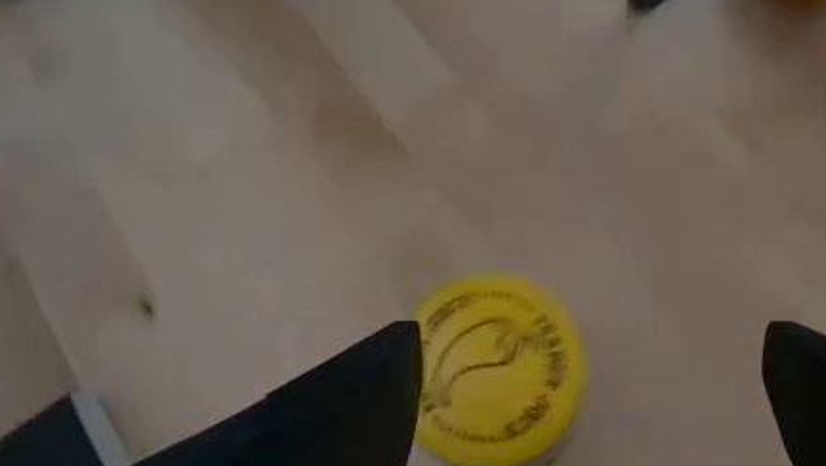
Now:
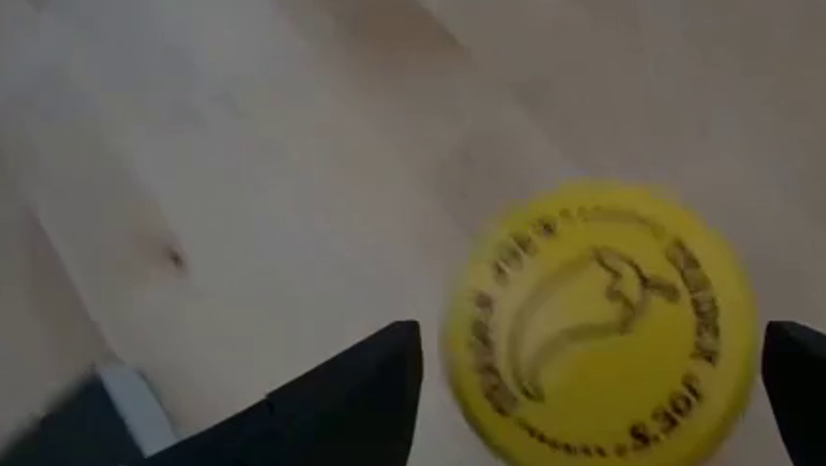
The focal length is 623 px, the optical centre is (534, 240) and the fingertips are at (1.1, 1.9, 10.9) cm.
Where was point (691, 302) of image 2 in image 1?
[547, 353]
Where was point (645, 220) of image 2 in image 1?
[524, 301]
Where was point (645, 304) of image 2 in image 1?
[520, 352]
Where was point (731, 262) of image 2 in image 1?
[574, 330]
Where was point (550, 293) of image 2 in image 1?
[462, 342]
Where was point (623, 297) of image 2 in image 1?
[506, 348]
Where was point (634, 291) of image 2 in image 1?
[512, 344]
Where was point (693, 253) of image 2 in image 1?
[551, 323]
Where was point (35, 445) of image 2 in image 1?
out of view
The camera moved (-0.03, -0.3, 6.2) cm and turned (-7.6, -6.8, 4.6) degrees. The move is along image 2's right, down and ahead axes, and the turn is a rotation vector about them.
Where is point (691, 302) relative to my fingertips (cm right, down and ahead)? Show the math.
In image 1: (547, 353)
Lens distortion: small
Without the rotation = (547, 353) rotated by (7.6, 6.8, -4.6) degrees = (626, 266)
Shift in x = 626 - 691 = -65 px
Pixels from centre = 626 - 534 = 92 px
Depth = (focal length × move right - pixels from centre × move ahead) / shift = (623 × (-0.03) - 92 × 6.2) / (-65) = (-18.69 - 570.4) / (-65) = -589.09 / (-65) = 9.1 cm
Right of the camera = (x - centre x) × depth / focal length = (691 - 534) × 9.1 / 623 = 2.3 cm
Down from the camera = (y - centre y) × depth / focal length = (302 - 240) × 9.1 / 623 = 0.9 cm
From the fingertips = (right, down, depth) - fingertips = (2.3, 0.9, 9.1) - (1.1, 1.9, 10.9) = (1.2, -1.0, -1.8) cm
Would closing now pinch that exact spot? maybe
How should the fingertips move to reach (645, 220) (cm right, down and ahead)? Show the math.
In image 1: (524, 301)
Lens distortion: small
Without the rotation = (524, 301) rotated by (7.6, 6.8, -4.6) degrees = (600, 216)
Shift in x = 600 - 645 = -45 px
Pixels from centre = 600 - 534 = 66 px
Depth = (focal length × move right - pixels from centre × move ahead) / shift = (623 × (-0.03) - 66 × 6.2) / (-45) = (-18.69 - 409.2) / (-45) = -427.89 / (-45) = 9.5 cm
Right of the camera = (x - centre x) × depth / focal length = (645 - 534) × 9.5 / 623 = 1.7 cm
Down from the camera = (y - centre y) × depth / focal length = (220 - 240) × 9.5 / 623 = -0.3 cm
From the fingertips = (right, down, depth) - fingertips = (1.7, -0.3, 9.5) - (1.1, 1.9, 10.9) = (0.6, -2.2, -1.4) cm
Would closing now pinch that exact spot? no
